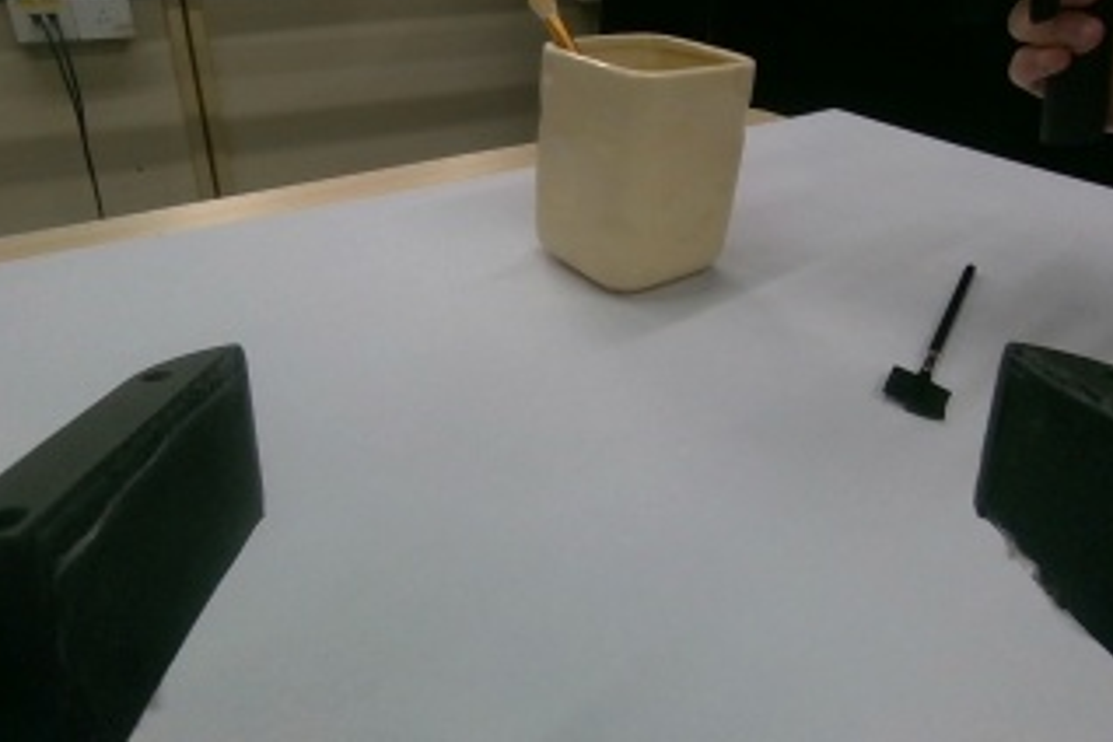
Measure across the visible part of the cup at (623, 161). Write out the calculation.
Real span ≈ 9.6 cm
Endpoints: (541, 158), (736, 166)
Span in pixels = √((736 - 541)² + (166 - 158)²) = 195 px
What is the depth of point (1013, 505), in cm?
9.1
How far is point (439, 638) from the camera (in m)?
0.207
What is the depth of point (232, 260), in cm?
39.7
